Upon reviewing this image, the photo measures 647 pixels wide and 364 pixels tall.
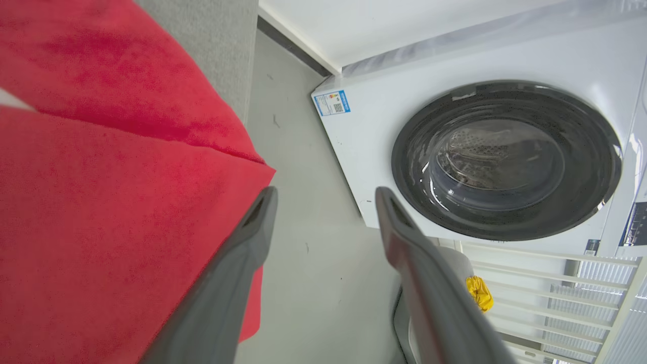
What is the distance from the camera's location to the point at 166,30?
137mm

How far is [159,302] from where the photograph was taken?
0.443 ft

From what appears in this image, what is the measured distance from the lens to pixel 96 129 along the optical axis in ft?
0.359

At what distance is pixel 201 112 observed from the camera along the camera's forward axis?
14.7cm

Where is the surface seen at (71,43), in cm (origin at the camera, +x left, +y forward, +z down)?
(10.8, 10.0, -5.9)

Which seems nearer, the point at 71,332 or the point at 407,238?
the point at 407,238

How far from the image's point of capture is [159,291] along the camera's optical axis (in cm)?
13.5

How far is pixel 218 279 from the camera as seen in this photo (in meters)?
0.066

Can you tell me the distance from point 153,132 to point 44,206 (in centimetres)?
5.5

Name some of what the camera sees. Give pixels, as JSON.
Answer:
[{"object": "pale floor", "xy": [304, 201]}, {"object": "white washing machine", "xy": [384, 127]}]

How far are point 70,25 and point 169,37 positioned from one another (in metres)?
0.043

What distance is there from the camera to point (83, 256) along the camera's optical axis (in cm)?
10.7

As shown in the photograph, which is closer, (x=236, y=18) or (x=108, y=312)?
(x=108, y=312)

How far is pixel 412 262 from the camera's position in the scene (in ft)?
0.243

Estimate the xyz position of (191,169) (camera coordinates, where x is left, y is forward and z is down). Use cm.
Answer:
(7.6, 14.4, -0.6)

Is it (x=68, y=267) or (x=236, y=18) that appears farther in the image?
(x=236, y=18)

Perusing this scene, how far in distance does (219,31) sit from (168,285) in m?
0.165

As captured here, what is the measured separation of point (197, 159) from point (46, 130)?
6.4 cm
